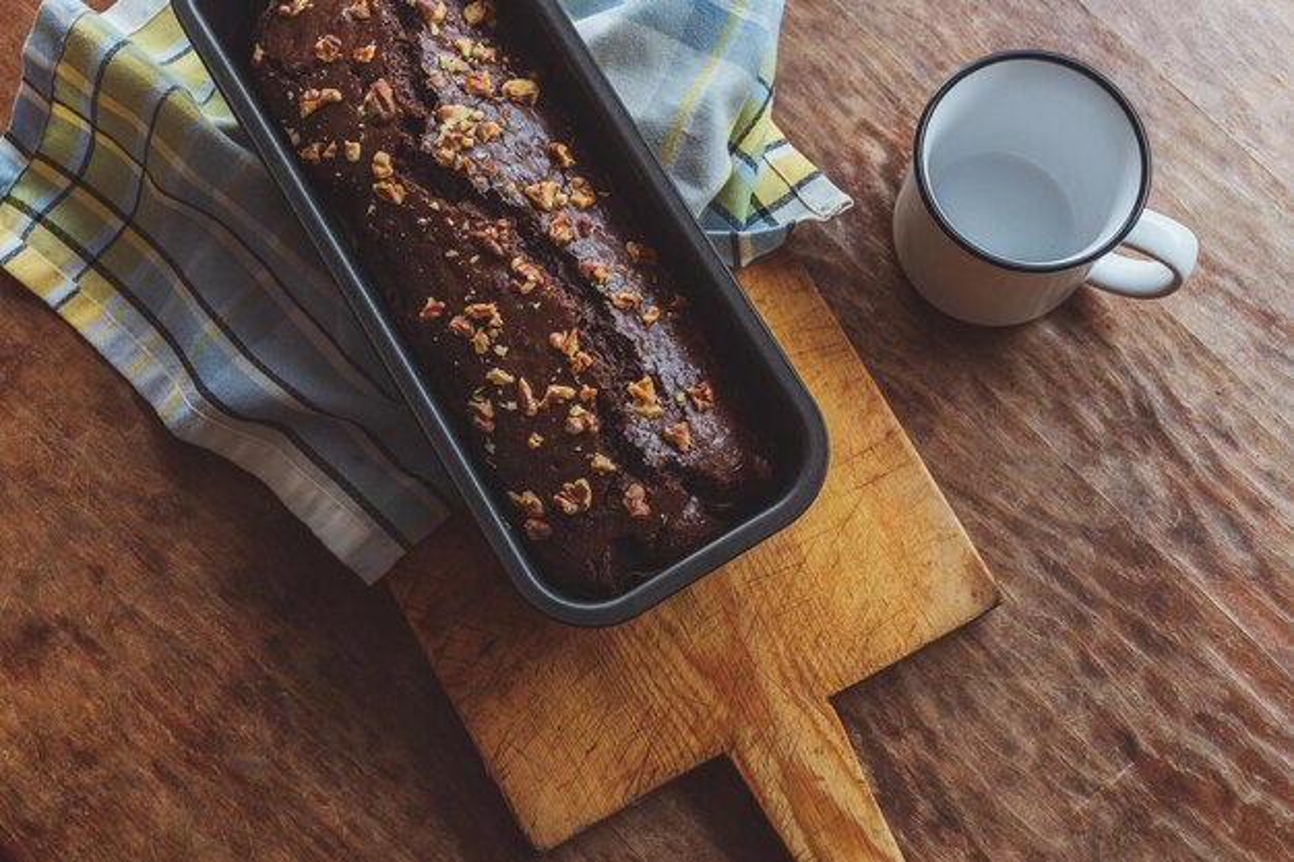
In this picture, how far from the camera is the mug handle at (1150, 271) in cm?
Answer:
74.0 centimeters.
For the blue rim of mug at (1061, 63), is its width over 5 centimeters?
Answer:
yep
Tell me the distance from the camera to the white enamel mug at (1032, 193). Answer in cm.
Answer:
Approximately 77.1 centimeters.
